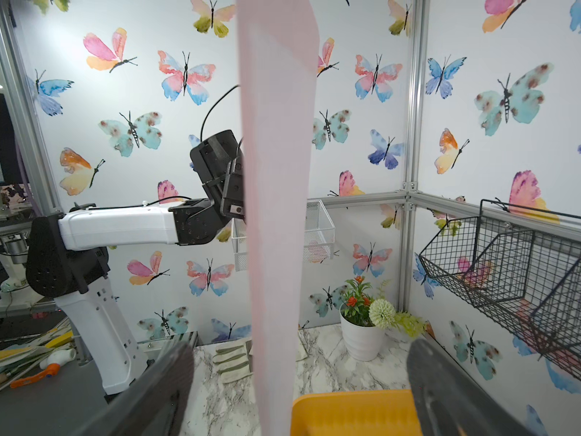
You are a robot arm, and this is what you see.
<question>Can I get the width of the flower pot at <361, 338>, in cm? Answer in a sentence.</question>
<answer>For the flower pot at <361, 338>, the width is 10.2 cm.</answer>
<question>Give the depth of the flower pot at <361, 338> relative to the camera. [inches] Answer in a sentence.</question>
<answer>The estimated depth of the flower pot at <361, 338> from the camera is 24.9 in.</answer>
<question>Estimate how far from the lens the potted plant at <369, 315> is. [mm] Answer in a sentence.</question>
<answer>From the lens, the potted plant at <369, 315> is about 638 mm away.</answer>
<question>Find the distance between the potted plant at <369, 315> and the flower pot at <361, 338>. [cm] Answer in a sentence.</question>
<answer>In the real scene, the potted plant at <369, 315> and the flower pot at <361, 338> are separated by 5.8 cm, point to point.</answer>
